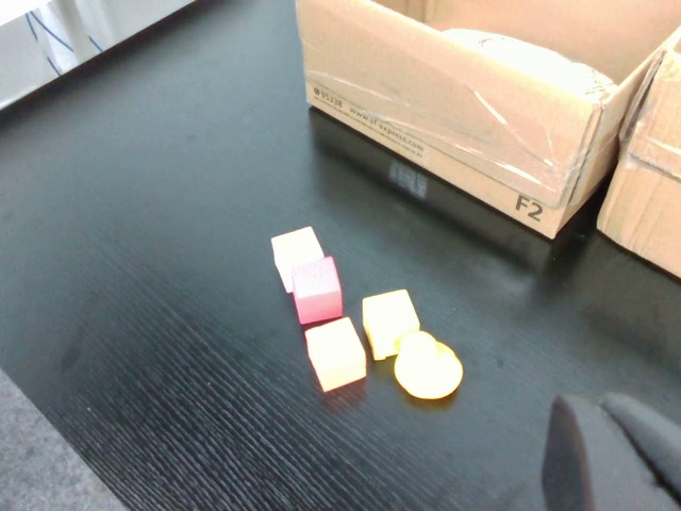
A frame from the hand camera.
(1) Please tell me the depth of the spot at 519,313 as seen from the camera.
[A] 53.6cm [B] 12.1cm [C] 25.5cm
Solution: A
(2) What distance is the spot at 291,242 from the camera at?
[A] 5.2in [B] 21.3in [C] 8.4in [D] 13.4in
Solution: B
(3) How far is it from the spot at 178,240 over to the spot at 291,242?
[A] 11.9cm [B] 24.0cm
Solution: A
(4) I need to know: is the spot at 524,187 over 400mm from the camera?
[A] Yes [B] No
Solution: A
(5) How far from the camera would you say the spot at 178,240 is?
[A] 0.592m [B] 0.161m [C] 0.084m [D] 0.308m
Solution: A
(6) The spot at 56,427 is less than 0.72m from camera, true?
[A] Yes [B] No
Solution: A
